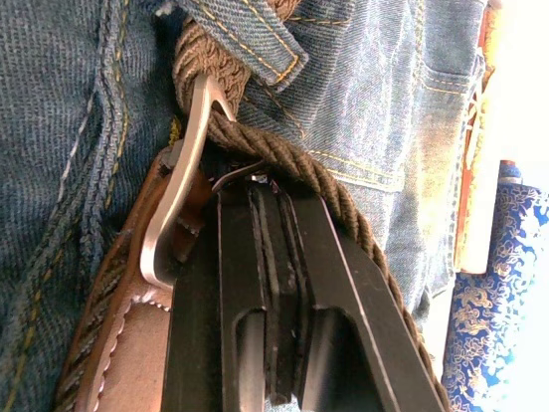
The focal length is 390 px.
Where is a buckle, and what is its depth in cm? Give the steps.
Location: (207, 93)
Endpoints: (154, 284), (219, 87)
Size in the image = √((219 − 154)² + (284 − 87)²) = 207 px
Real size ≈ 4.5 cm
Distance from the camera = focal length × real size ÷ size in the image = 390 × 4.5 ÷ 207 = 8.5 cm
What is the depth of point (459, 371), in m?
0.495
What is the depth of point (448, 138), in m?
0.277
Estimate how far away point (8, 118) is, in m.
0.068
